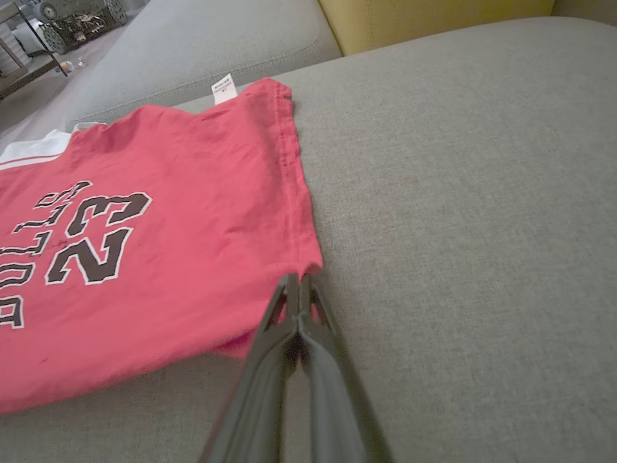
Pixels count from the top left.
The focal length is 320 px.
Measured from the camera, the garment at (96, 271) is 9 inches away.
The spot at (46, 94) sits 76 inches from the camera.
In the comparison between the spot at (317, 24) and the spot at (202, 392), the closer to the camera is the spot at (202, 392).
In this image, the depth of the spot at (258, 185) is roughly 9 inches.
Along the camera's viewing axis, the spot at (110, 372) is 6 inches out.
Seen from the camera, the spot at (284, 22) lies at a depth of 24 inches.
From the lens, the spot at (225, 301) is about 7 inches away.
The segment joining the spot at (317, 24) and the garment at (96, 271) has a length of 23 inches.
